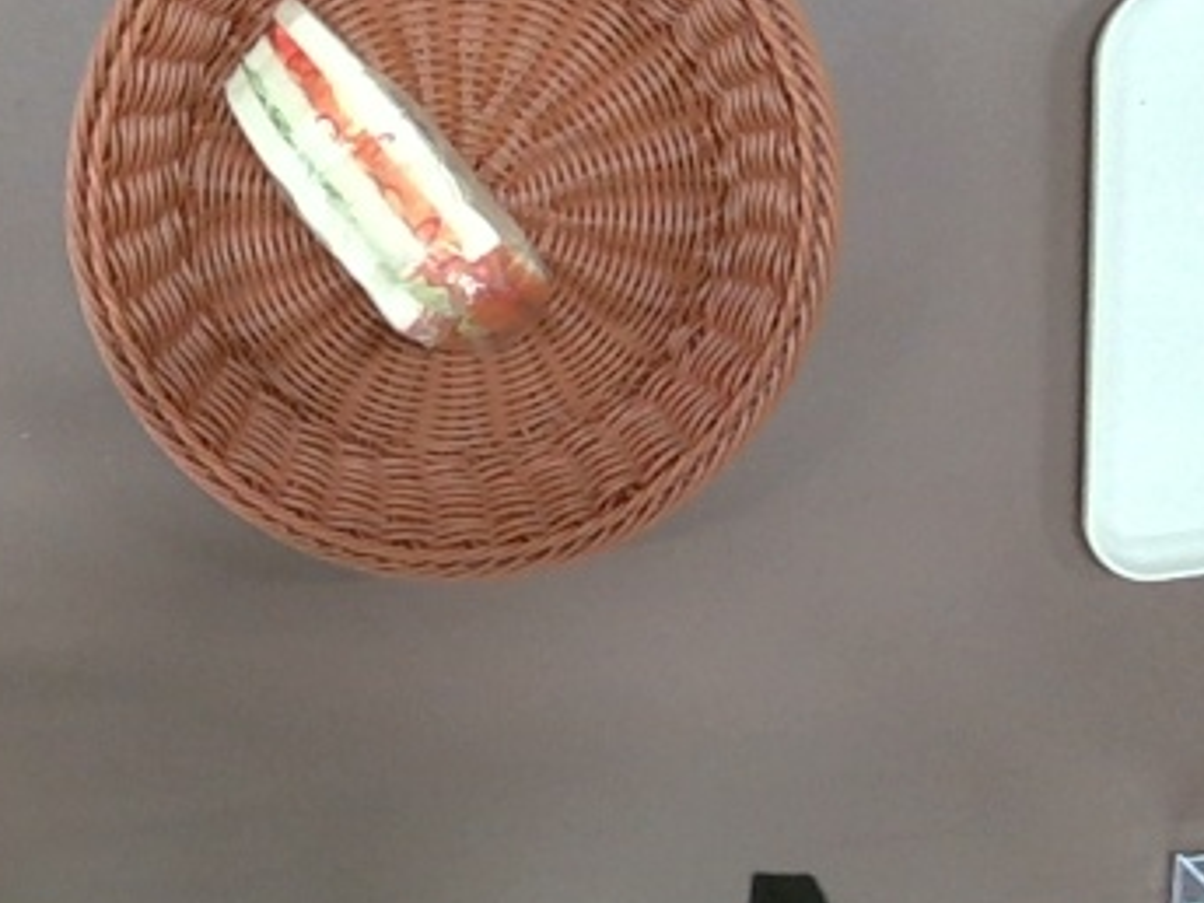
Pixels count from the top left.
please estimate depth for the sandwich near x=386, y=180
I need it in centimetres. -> about 46.0 centimetres
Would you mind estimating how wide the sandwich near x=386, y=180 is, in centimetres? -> about 5.1 centimetres
